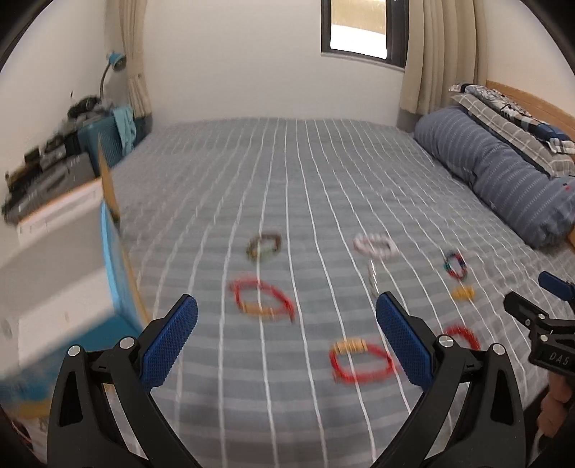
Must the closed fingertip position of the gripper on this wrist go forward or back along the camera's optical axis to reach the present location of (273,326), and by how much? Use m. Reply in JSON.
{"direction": "forward", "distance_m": 0.122}

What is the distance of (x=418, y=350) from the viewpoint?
2.50 inches

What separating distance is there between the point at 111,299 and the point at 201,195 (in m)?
0.425

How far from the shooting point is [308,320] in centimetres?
26.0

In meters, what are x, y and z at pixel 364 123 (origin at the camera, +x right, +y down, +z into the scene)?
(0.430, -0.623, 1.046)

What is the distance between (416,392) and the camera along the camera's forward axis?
17.4cm

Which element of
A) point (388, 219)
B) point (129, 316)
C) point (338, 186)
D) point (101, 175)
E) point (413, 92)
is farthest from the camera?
point (413, 92)

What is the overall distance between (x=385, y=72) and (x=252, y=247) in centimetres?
122.9

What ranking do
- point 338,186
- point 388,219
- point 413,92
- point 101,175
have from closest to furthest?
point 101,175, point 388,219, point 338,186, point 413,92

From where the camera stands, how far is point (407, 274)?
314 millimetres

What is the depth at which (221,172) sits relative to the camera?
0.647m

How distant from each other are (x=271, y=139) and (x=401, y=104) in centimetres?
80.1

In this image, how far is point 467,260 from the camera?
0.337 meters

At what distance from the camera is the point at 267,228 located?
0.411 meters

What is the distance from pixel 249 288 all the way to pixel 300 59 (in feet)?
3.761

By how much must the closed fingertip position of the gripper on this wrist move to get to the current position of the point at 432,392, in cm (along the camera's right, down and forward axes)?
(4.2, 0.9, -9.0)

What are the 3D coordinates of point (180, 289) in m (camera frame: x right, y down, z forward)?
(-0.151, 0.074, 0.285)

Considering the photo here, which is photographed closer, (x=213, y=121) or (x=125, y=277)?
(x=125, y=277)

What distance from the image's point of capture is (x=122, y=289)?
171 millimetres

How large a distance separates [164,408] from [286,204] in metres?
0.440

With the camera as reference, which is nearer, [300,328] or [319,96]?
[300,328]

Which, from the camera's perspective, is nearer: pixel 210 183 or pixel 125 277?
pixel 125 277

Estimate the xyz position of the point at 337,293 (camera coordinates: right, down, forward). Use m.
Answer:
(0.070, 0.076, 0.290)

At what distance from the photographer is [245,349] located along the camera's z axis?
0.225m

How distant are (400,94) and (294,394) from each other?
1418 mm

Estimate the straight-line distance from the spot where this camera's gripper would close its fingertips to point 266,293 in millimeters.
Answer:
166

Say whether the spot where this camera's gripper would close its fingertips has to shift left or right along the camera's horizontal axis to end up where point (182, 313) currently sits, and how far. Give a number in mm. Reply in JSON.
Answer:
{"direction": "left", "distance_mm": 48}
